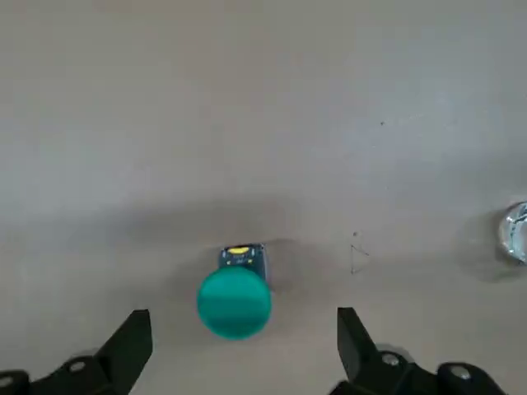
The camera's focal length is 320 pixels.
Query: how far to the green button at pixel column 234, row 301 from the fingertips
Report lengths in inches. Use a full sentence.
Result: The distance separating the green button at pixel column 234, row 301 from the fingertips is 0.5 in.
